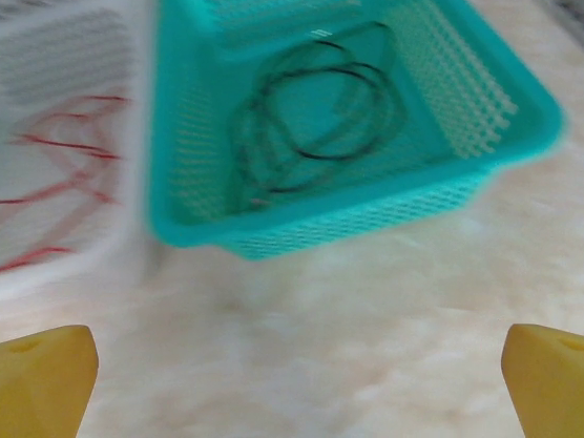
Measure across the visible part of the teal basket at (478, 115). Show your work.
True size ~ 25.6 cm
Edges: (153, 131), (503, 42)
Size in the image = sqrt((503 - 153)**2 + (131 - 42)**2) = 361 px
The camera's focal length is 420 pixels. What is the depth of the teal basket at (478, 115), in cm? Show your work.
Distance from the camera = focal length * true size / size in the image = 420 * 25.6 / 361 = 29.8 cm
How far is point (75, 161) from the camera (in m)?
0.442
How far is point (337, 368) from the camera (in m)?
0.280
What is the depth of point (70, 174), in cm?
43.0
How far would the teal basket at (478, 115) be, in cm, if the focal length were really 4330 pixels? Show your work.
Distance from the camera = focal length * true size / size in the image = 4330 * 25.6 / 361 = 307.1 cm
